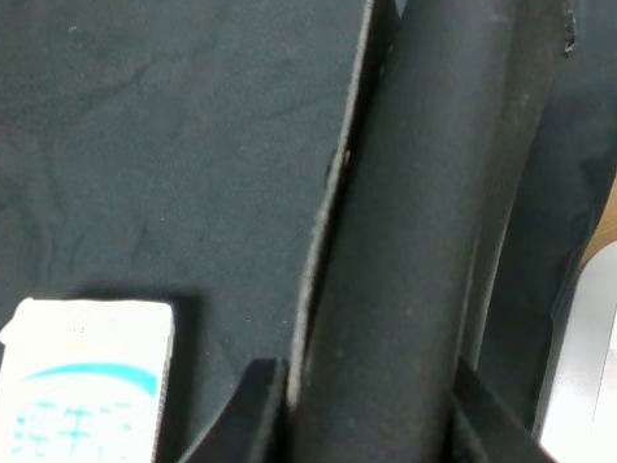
<question>Camera-to-point at (203, 243) range? Use a full sentence.</question>
<answer>The estimated depth of the point at (203, 243) from the camera is 39.1 centimeters.</answer>
<question>Any idea how far the point at (444, 94) is from the point at (444, 263)? Use a full sentence.</question>
<answer>Going straight from the point at (444, 94) to the point at (444, 263) covers 2.4 centimeters.</answer>
<question>Please tell me the depth of the point at (444, 263) as seen from the camera. Use a full sentence.</question>
<answer>Relative to the camera, the point at (444, 263) sits at a depth of 9.7 centimeters.</answer>
<question>how far away is the point at (40, 285) from the camera in this shot
Use a full sentence.</question>
<answer>Looking through the camera, the point at (40, 285) is about 37.5 centimeters away.</answer>
